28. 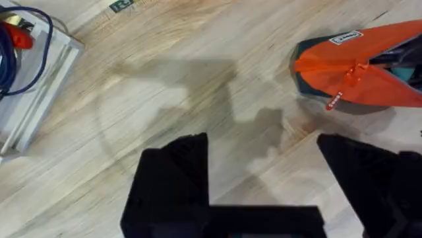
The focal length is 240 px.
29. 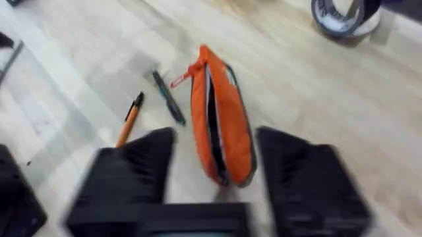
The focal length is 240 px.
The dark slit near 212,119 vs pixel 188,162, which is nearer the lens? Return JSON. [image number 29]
{"value": "dark slit near 212,119"}
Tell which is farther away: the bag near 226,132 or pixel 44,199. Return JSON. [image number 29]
{"value": "pixel 44,199"}
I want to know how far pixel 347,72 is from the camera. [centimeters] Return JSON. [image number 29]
{"value_cm": 41.5}
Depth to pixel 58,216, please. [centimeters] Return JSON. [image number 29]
{"value_cm": 40.5}
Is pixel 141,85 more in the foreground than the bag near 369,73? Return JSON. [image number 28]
{"value": false}
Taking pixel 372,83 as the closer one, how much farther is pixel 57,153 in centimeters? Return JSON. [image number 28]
{"value_cm": 5.9}
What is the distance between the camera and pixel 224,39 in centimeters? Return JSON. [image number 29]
{"value_cm": 48.8}
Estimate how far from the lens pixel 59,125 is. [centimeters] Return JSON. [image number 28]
{"value_cm": 34.4}
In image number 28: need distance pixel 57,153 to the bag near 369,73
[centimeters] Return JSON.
{"value_cm": 42.3}
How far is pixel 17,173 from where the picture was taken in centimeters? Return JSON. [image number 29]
{"value_cm": 44.1}
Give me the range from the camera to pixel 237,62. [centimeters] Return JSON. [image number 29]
{"value_cm": 46.1}
